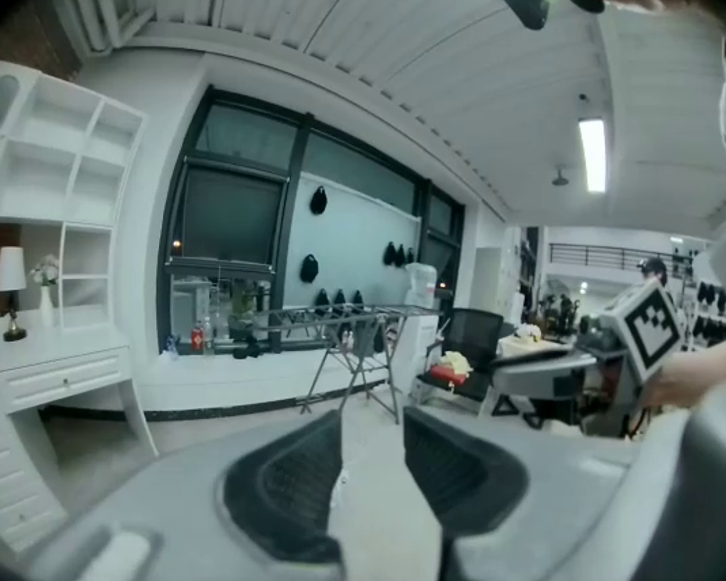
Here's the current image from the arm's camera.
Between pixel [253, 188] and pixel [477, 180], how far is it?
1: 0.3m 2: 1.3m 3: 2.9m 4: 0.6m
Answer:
3
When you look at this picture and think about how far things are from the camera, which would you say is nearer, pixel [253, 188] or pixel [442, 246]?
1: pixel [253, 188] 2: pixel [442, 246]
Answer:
1
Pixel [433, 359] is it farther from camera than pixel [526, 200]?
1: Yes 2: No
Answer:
2
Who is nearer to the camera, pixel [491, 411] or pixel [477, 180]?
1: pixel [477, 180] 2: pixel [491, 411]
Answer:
2
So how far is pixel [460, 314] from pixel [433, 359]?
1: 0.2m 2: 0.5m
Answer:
2
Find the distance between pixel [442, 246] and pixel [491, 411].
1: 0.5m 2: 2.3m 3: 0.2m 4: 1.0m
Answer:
2
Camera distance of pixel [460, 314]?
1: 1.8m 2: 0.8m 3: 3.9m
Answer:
1
